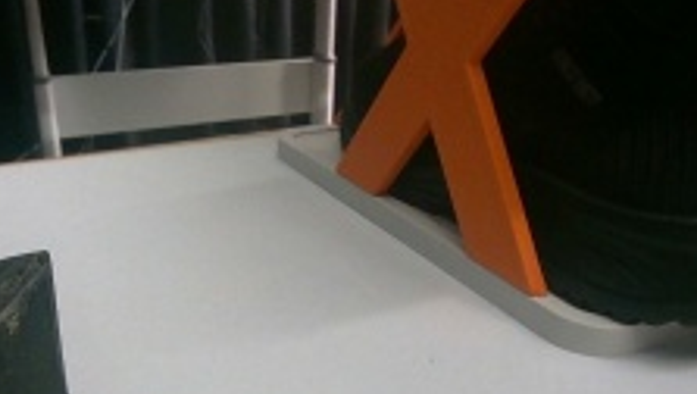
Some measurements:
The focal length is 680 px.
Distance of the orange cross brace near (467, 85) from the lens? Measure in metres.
0.27 meters
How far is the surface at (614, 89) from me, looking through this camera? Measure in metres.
0.27 meters
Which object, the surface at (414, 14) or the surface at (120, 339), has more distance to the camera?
The surface at (414, 14)
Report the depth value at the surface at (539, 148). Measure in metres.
0.27 meters
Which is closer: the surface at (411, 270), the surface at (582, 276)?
The surface at (582, 276)
